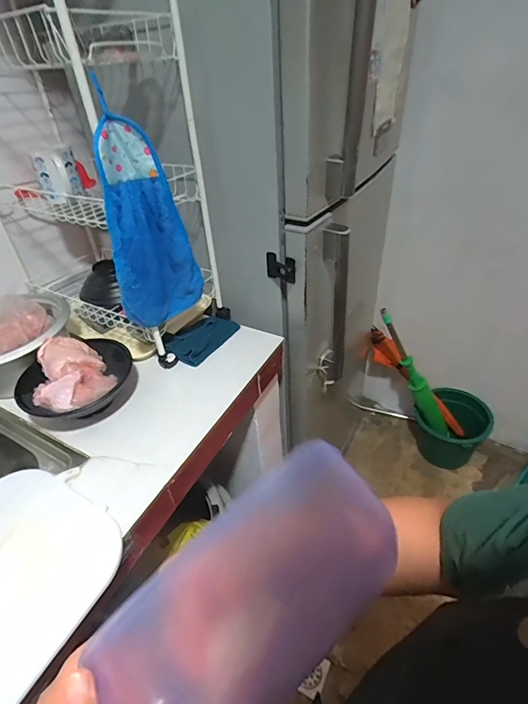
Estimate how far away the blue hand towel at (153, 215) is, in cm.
62.5
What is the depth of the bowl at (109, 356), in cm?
68.8
